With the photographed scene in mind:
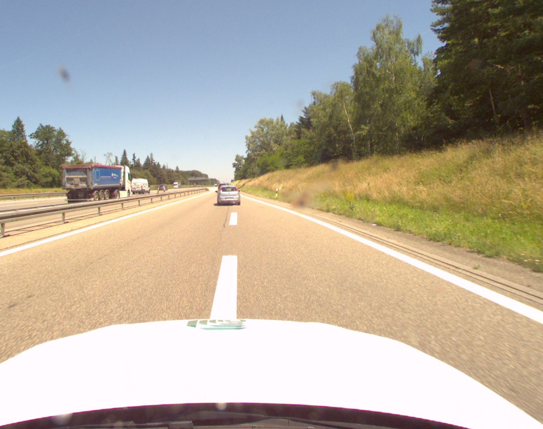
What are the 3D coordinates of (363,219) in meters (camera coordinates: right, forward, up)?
(3.36, 14.83, -0.15)

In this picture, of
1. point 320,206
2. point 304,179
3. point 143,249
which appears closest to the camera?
point 143,249

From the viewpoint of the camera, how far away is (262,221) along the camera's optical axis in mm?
15285

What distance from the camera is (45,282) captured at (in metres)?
5.44

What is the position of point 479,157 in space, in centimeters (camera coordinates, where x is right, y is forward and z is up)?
(804, 1593, 232)

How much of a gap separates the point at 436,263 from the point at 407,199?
901cm

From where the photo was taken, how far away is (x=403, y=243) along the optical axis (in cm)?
977

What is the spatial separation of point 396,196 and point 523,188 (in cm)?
580

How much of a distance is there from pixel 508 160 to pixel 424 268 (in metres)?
9.55

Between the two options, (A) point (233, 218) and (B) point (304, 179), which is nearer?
(A) point (233, 218)

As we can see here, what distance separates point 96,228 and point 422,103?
36227 millimetres

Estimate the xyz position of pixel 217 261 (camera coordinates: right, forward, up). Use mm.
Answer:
(-1118, 7203, -914)

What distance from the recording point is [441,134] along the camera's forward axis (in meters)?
32.3

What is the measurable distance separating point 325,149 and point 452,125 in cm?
3083

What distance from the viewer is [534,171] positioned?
39.8 feet

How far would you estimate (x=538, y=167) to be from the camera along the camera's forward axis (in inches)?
484

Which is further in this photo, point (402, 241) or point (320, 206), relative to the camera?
point (320, 206)

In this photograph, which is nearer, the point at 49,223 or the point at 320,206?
the point at 49,223

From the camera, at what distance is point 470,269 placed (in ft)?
22.9

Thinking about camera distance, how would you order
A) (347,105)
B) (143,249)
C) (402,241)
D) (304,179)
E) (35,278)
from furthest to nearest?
(347,105), (304,179), (402,241), (143,249), (35,278)

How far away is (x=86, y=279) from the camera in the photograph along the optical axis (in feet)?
18.5

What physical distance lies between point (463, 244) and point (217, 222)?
874cm

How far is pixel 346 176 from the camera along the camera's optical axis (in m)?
27.9
